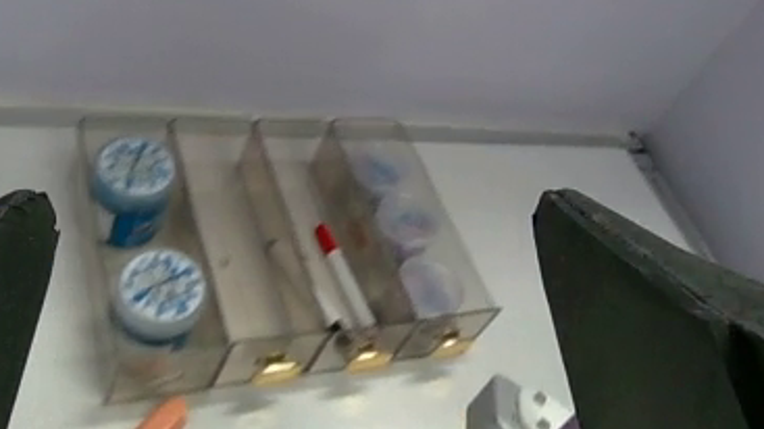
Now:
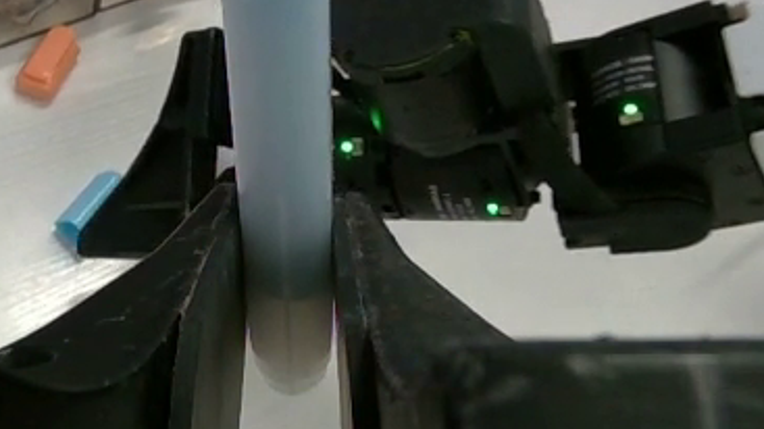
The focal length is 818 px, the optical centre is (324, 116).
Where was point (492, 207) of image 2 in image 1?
out of view
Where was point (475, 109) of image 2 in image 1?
out of view
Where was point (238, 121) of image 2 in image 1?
moved
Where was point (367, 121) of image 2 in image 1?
out of view
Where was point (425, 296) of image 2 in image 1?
on the gripper
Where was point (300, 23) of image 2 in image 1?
moved
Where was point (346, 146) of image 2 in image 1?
out of view
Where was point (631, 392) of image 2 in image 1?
on the gripper
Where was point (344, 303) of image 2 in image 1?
on the gripper
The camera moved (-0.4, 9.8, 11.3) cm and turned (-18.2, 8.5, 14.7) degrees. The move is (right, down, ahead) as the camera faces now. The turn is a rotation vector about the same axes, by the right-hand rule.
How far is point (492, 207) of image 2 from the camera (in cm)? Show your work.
In image 1: out of view, so can't triangulate
Estimated depth ≈ 31.7 cm
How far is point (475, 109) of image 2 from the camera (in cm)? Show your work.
In image 1: out of view, so can't triangulate
Estimated depth ≈ 27.6 cm
